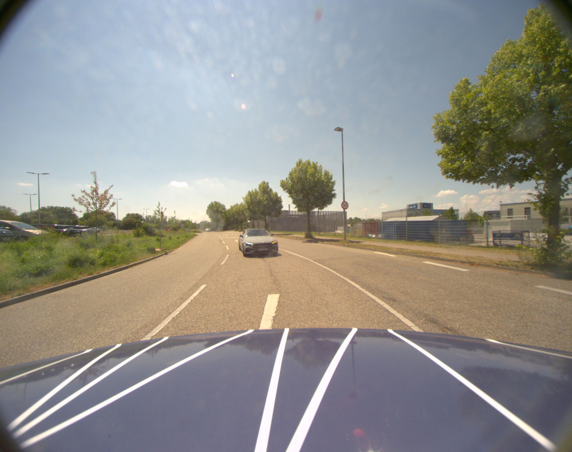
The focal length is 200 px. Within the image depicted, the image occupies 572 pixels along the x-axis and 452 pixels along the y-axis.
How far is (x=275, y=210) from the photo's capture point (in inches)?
1311

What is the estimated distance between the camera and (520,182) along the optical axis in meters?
6.57

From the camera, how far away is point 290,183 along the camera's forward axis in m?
19.5

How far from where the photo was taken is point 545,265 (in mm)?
5621

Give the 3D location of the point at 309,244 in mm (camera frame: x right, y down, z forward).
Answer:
(1797, 1319, 15969)

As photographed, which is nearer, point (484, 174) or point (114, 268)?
point (484, 174)

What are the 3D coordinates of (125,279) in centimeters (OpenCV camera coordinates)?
(-569, 181, 705)

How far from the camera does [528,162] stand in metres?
6.06

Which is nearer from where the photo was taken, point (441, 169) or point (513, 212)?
point (441, 169)

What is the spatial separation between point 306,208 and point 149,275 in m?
15.3

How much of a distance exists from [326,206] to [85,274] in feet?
51.9

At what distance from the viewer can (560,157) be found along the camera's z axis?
208 inches

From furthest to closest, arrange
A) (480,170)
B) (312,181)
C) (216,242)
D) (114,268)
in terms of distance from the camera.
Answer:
(216,242), (312,181), (114,268), (480,170)

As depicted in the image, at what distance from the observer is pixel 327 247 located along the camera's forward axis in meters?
13.6

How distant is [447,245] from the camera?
13.2 metres

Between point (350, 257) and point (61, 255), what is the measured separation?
41.4 ft

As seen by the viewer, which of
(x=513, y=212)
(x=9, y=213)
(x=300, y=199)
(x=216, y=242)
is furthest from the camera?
(x=9, y=213)

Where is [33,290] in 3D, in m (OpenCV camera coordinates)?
(-6.75, 1.65, 5.35)

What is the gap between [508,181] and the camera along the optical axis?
6.86 metres

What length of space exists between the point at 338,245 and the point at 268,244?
565cm

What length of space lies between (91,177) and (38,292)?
9834 millimetres

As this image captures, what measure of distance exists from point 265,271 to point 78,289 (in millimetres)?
5631

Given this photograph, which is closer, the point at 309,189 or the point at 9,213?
the point at 309,189
